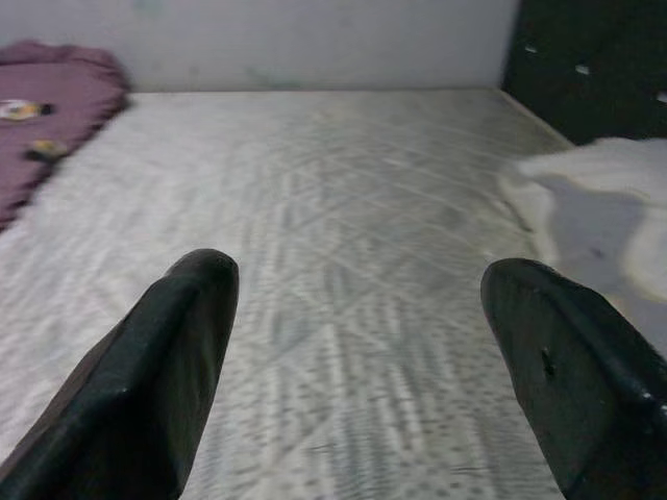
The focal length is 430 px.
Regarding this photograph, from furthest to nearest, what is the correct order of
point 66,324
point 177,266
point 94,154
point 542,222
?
point 94,154, point 542,222, point 66,324, point 177,266

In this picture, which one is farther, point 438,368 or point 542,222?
point 542,222

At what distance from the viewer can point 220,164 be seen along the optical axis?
0.96 meters

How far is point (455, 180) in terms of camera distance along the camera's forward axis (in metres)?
0.90

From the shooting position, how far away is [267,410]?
18.25 inches

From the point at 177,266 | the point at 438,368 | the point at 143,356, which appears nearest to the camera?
the point at 143,356

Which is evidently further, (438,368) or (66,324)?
(66,324)

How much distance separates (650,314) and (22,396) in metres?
0.72

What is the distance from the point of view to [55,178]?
2.975 ft

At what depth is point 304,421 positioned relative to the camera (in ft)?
1.49

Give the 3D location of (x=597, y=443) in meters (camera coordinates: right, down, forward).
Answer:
(0.039, 0.029, 0.063)

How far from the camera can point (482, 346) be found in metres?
0.54

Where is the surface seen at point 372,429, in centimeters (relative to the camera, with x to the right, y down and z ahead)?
(3.9, 18.8, 44.6)

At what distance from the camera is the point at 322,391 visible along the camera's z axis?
19.01 inches

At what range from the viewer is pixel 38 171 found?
88.7 cm

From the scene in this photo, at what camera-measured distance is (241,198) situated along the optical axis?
83.2 cm

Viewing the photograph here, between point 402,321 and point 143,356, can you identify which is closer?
point 143,356

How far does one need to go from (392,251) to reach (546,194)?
26.3 centimetres

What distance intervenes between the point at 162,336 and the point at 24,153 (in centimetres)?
109.3

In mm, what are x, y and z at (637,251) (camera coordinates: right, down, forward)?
(366, -1, 508)

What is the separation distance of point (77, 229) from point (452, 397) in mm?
682

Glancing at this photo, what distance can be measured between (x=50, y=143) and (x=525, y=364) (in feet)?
3.79

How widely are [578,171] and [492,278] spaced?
0.66 m
